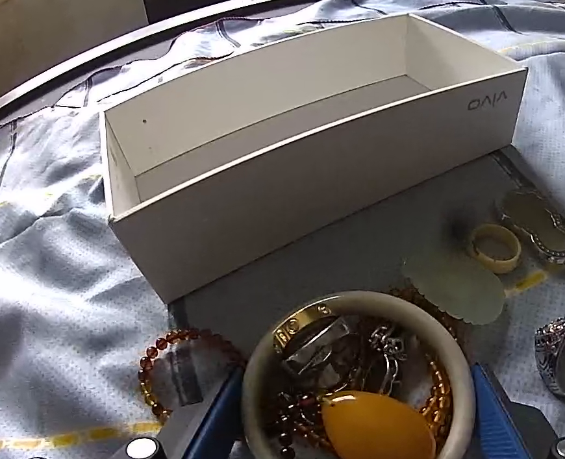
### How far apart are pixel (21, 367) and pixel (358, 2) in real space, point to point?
Taking depth into account, pixel (21, 367) and pixel (358, 2) are 480 mm apart.

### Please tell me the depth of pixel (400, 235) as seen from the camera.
Pixel (400, 235) has a depth from the camera of 153 mm.

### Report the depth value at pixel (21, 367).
The distance from the camera to pixel (21, 367) is 132 mm.

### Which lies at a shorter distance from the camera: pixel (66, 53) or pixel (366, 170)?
Between pixel (66, 53) and pixel (366, 170), the one closer to the camera is pixel (366, 170).

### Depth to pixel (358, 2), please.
Looking through the camera, pixel (358, 2) is about 424 mm away.

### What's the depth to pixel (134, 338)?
The camera is separated from pixel (134, 338) by 139 mm.

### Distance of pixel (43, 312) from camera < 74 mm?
No

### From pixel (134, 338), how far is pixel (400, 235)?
Taking depth into account, pixel (134, 338) and pixel (400, 235) are 110 mm apart.

